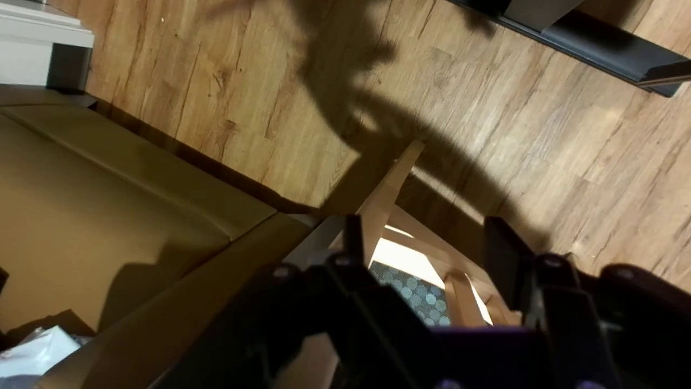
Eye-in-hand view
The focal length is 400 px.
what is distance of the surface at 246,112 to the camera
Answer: about 103.7 cm
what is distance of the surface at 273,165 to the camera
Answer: about 105.6 cm
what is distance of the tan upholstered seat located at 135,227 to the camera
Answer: about 65.6 cm
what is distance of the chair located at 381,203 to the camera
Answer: about 50.2 cm
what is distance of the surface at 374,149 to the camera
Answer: about 98.3 cm
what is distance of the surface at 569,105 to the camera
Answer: about 86.5 cm
